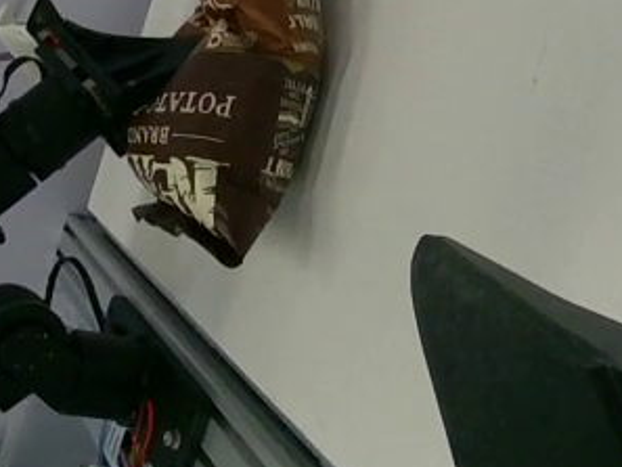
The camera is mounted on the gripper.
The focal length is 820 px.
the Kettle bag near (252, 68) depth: 48.4 cm
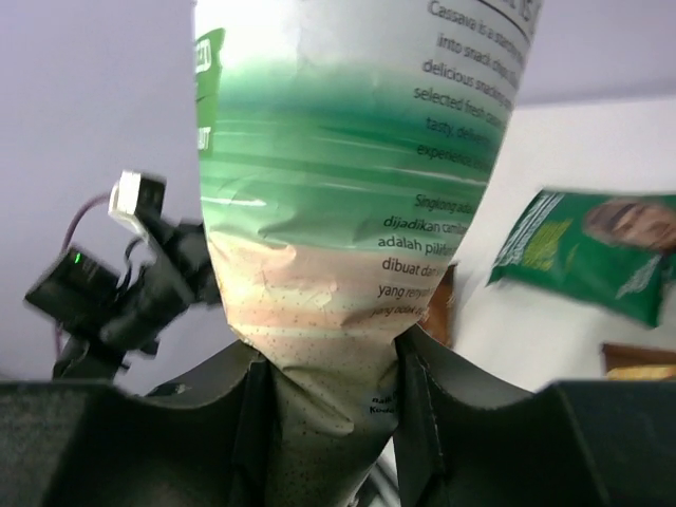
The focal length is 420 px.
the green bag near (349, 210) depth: 8.6 cm
